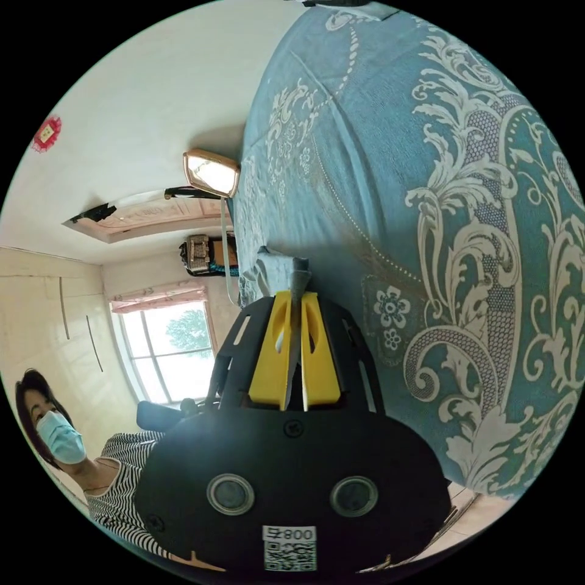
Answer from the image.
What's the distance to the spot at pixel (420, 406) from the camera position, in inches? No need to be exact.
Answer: ~6in.
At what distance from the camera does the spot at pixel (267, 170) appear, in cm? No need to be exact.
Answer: ~55cm.
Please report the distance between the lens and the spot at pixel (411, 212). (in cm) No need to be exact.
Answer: ~15cm.
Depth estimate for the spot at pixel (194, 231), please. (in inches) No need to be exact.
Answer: ~108in.
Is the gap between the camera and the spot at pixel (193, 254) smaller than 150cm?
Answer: No.
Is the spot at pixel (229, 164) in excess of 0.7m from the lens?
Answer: Yes.
